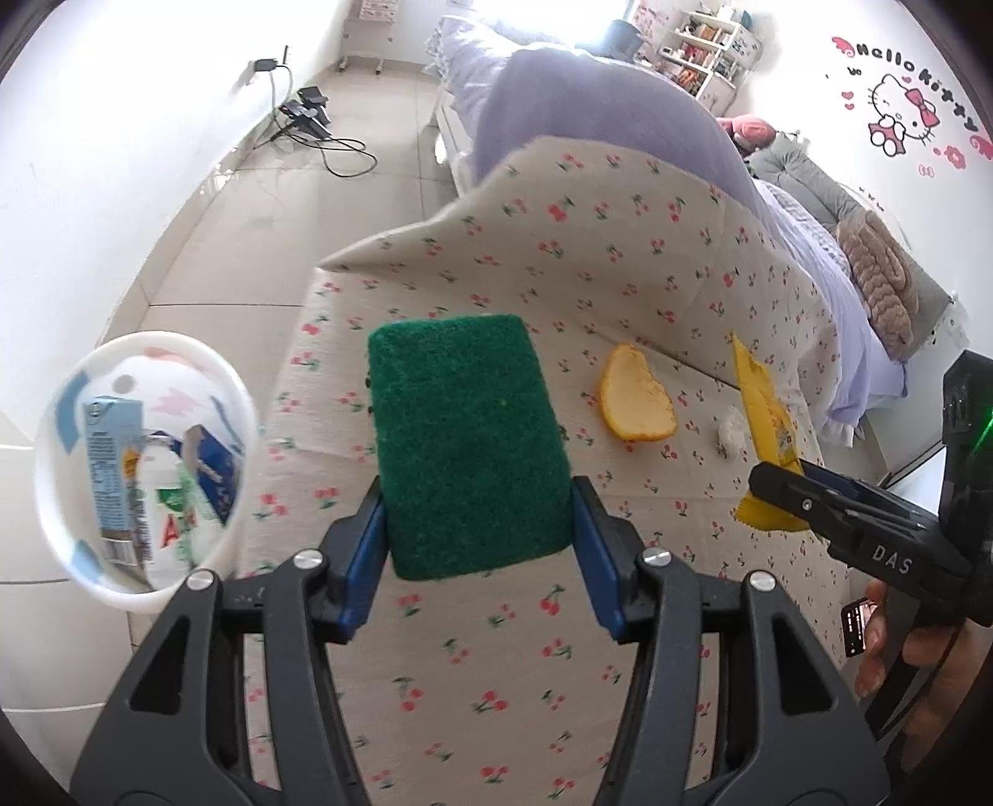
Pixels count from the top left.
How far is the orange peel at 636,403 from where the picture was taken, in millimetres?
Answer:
Estimated at 258 millimetres.
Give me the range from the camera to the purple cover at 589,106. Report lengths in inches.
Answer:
I'd say 8.3 inches.
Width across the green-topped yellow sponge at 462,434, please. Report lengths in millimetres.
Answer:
56 millimetres, roughly.
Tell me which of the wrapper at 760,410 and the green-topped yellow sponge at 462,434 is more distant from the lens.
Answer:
It would be the wrapper.
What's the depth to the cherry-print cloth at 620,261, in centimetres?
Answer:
24.3 centimetres.
